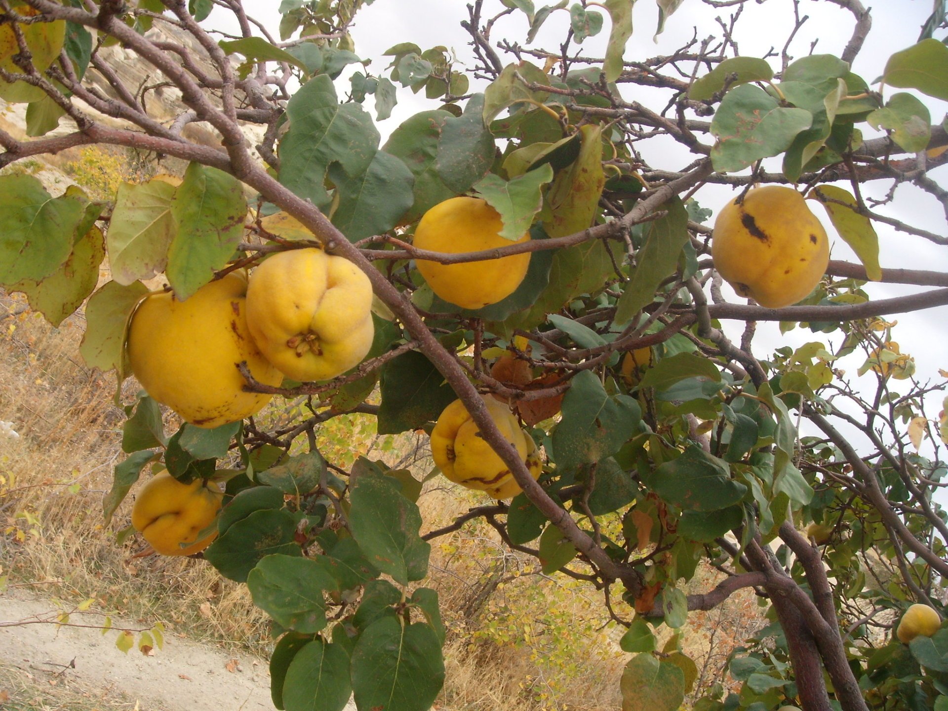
Q1. Tell me the distance from the camera to the spot at (294, 315). (in meters) Return JSON.
A1. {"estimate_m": 0.475}

Q2. Please tell me the depth of the quince fruit @ (199, 353) as seen from the camera. (in meters) Return JSON.
A2. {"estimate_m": 0.500}

Q3. So how far away from us is the spot at (278, 539) in this picture (meters)? Return JSON.
A3. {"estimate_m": 0.723}

Q4. Compute the depth of the green leaf @ (204, 226) in camera coordinates. (in meters) Return JSON.
A4. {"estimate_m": 0.487}

Q5. Find the depth of the yellowing leaf @ (851, 225). (in meters) Return JSON.
A5. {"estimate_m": 0.660}

Q6. How far back from the lens is the spot at (322, 258) (meters)? Return JSON.
A6. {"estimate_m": 0.495}

